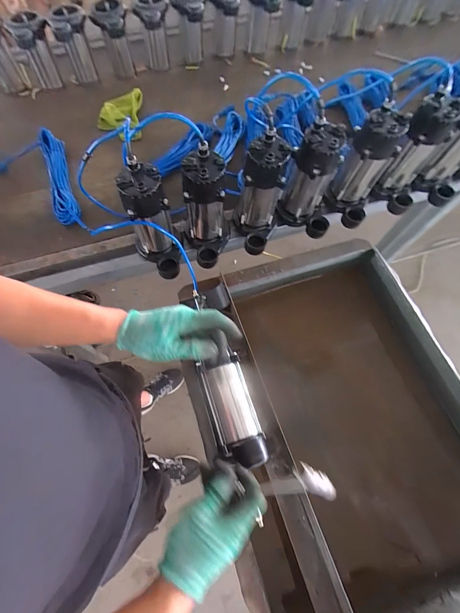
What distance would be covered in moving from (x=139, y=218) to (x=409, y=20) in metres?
1.69

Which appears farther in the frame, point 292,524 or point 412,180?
point 412,180

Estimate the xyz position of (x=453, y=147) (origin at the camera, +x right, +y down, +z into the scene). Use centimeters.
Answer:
(58.2, -41.4, 75.9)

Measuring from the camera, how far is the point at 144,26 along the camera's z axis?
0.95m

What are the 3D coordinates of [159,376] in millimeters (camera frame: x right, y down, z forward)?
(-364, 359, 1348)

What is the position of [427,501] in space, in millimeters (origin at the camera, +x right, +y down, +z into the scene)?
(451, 453, 655)

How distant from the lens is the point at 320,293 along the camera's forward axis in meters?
0.82

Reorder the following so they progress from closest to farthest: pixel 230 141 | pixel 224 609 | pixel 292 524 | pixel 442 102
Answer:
pixel 292 524, pixel 442 102, pixel 230 141, pixel 224 609

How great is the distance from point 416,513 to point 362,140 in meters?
0.87

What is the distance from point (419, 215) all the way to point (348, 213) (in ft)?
1.92

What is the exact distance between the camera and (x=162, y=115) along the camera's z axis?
488 mm

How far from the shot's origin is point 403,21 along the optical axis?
4.418ft

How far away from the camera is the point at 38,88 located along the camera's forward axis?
3.322ft

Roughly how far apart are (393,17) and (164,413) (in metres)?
2.13

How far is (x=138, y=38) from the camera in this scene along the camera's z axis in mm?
1100

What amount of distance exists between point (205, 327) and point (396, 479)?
2.234 ft

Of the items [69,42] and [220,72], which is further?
[220,72]

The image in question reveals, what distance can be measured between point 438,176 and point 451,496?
838 mm

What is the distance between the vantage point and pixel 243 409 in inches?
19.88

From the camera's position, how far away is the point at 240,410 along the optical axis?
1.630 ft

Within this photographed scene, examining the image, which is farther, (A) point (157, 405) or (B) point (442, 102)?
(A) point (157, 405)

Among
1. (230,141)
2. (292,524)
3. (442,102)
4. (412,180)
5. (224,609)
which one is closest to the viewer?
(292,524)

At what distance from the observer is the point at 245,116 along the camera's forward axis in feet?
2.91
